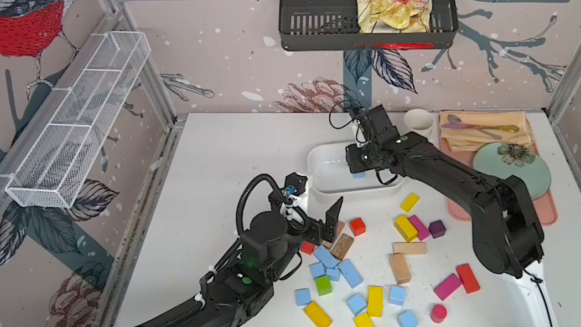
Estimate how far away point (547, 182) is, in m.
1.041
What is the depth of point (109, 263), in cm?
96.5
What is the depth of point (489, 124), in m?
1.180
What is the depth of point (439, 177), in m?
0.683
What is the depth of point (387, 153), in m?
0.756
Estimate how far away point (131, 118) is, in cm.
108.6
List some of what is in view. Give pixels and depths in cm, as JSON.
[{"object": "blue cube", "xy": [356, 302], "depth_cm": 85.5}, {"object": "blue cube", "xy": [398, 294], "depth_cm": 87.5}, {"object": "magenta cylinder", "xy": [439, 312], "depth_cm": 83.2}, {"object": "yellow block", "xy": [316, 315], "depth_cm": 84.8}, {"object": "blue cube", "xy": [408, 321], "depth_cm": 83.2}, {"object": "white wire basket", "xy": [110, 61], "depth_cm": 91.4}]
